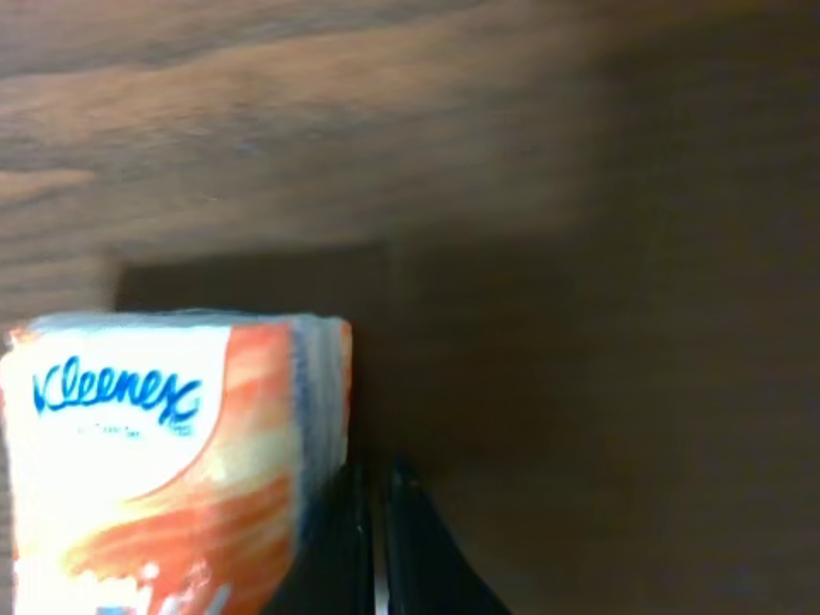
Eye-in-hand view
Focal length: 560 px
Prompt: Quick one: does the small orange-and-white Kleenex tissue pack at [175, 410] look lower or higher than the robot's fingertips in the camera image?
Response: The small orange-and-white Kleenex tissue pack at [175, 410] is higher in the camera image.

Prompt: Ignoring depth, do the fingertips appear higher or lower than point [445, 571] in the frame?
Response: In the frame, the fingertips appear higher than point [445, 571].

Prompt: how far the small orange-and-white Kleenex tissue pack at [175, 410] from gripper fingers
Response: It measures 38 mm.

